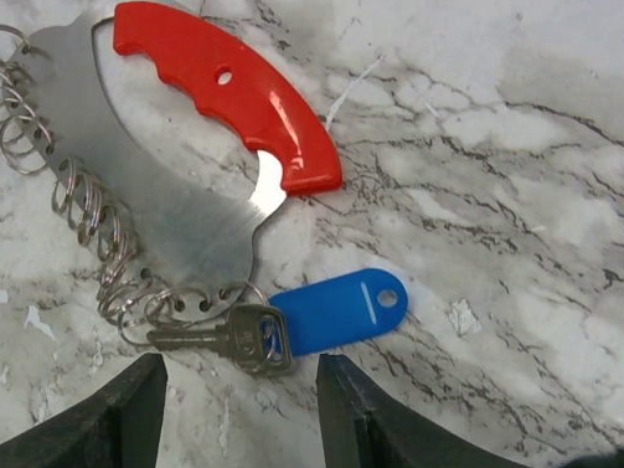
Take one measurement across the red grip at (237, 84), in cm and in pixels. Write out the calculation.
Real span ≈ 2.8 cm
Edges: (211, 117), (261, 56)
Span in the image = √((261 - 211)² + (117 - 56)²) = 79 px
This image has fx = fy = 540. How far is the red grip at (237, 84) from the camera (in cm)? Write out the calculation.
Depth = focal length × real span / span in the image = 540 × 2.8 / 79 = 19.1 cm
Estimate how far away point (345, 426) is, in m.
0.111
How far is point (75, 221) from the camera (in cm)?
21.2
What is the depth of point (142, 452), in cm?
11.8
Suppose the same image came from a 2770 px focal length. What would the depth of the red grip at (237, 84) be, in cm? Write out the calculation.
Depth = focal length × real span / span in the image = 2770 × 2.8 / 79 = 98.2 cm
